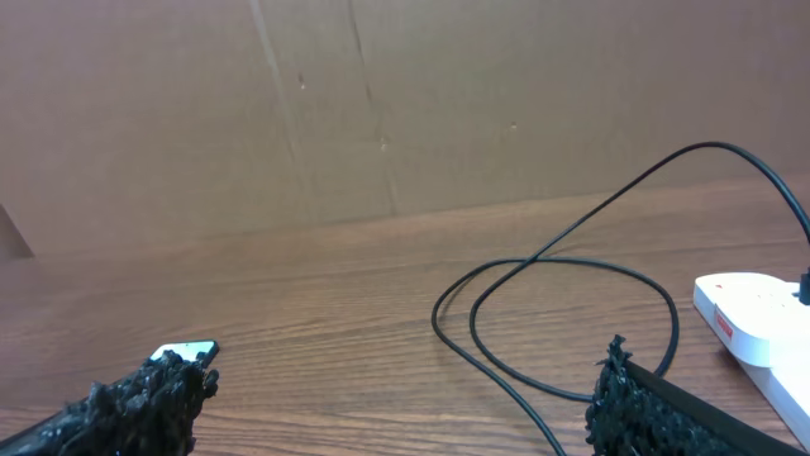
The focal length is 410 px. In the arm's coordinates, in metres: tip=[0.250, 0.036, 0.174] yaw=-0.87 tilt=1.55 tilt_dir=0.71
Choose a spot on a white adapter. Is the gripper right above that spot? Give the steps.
White adapter: at (754, 314)
Going straight down, the gripper lands: below the picture
Gap right in the picture ≈ 0.201 m
Gap up in the picture ≈ 0.141 m
Picture right, in the arm's axes = (cos(yaw), sin(yaw)) = (cos(-0.87), sin(-0.87)) = (0.645, -0.764)
Picture up, in the arm's axes = (-sin(yaw), cos(yaw)) = (0.764, 0.645)
Move = gap right × picture right + gap up × picture up = 0.201 × (0.645, -0.764) + 0.141 × (0.764, 0.645) = (0.237, -0.063) m
Goal = tip + move = (0.250, 0.036) + (0.237, -0.063) = (0.487, -0.027) m
Length of the move = √(0.237² + (-0.063)²) = 0.245 m
Lined up (within 0.02 m)? 0.245 ≥ 0.02, so no
